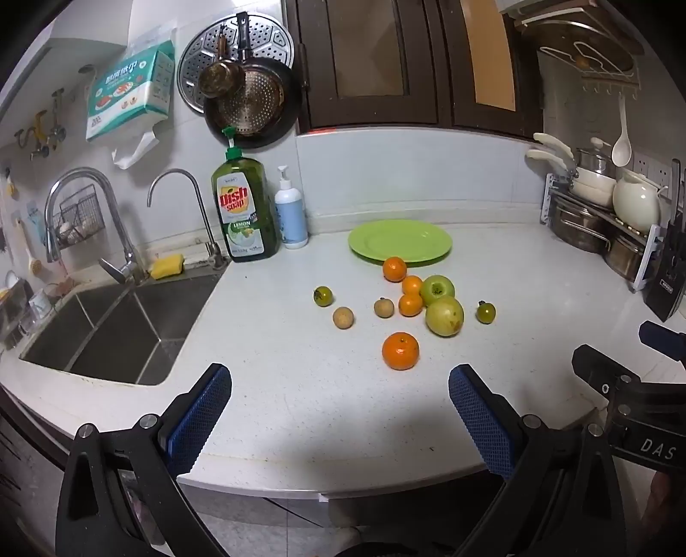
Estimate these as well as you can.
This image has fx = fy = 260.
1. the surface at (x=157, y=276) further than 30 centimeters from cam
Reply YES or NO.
YES
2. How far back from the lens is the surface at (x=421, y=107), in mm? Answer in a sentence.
The estimated depth of the surface at (x=421, y=107) from the camera is 544 millimeters.
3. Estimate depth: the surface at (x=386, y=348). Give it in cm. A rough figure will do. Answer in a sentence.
Looking through the camera, the surface at (x=386, y=348) is about 28 centimeters away.
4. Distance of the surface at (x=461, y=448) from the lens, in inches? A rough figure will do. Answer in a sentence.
The z-distance from the camera to the surface at (x=461, y=448) is 8 inches.
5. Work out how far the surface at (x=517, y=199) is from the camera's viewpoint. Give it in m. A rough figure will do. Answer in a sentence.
The surface at (x=517, y=199) appears at a camera distance of 0.62 meters.
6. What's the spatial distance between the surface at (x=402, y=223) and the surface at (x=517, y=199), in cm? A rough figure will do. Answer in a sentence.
The direct distance between the surface at (x=402, y=223) and the surface at (x=517, y=199) works out to 39 centimeters.
